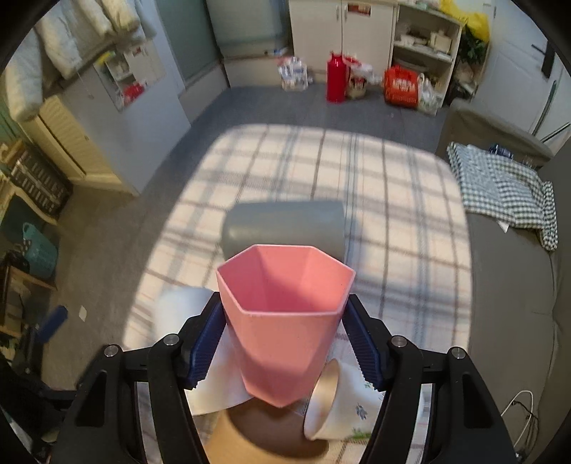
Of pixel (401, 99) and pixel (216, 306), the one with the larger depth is pixel (401, 99).
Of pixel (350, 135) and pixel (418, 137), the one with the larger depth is pixel (418, 137).
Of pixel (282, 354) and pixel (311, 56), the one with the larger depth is pixel (311, 56).
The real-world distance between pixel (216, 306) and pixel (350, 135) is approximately 0.316 m.
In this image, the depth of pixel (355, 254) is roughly 0.224 m.
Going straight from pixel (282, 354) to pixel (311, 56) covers 1.780 m.
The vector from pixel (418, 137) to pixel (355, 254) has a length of 1.248 m.
